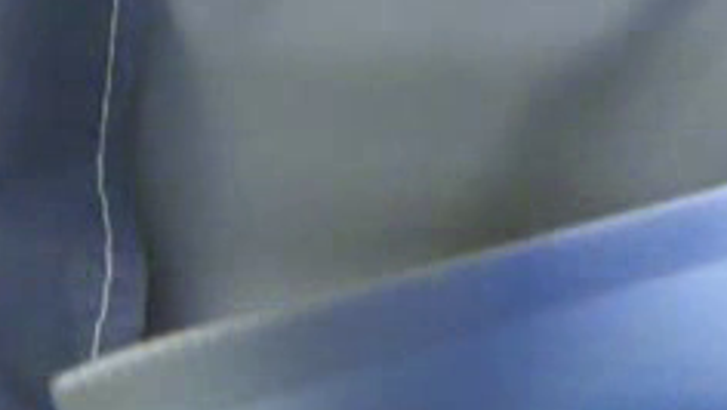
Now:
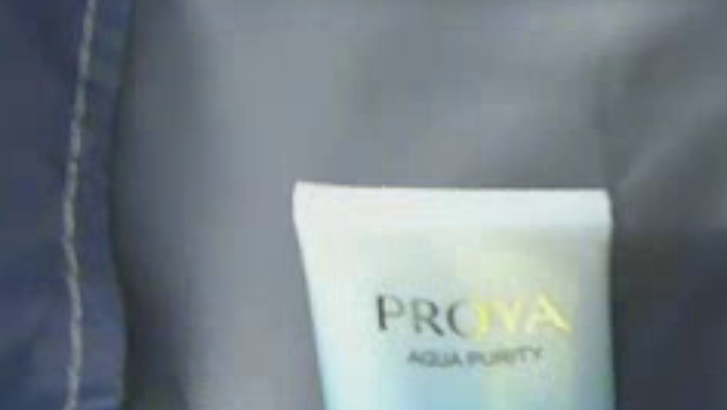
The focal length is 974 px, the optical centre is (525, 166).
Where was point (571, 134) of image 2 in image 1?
[513, 154]
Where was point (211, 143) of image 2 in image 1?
[208, 165]
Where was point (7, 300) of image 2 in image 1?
[53, 223]
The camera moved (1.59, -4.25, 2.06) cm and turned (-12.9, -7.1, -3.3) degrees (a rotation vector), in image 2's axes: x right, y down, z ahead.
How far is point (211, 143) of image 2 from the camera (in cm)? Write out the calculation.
Match in image 1: (208, 165)
Lens distortion: too large to triangulate
Estimated depth ~ 15.5 cm
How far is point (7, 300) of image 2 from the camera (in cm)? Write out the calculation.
Match in image 1: (53, 223)
Lens distortion: too large to triangulate
Estimated depth ~ 11.0 cm
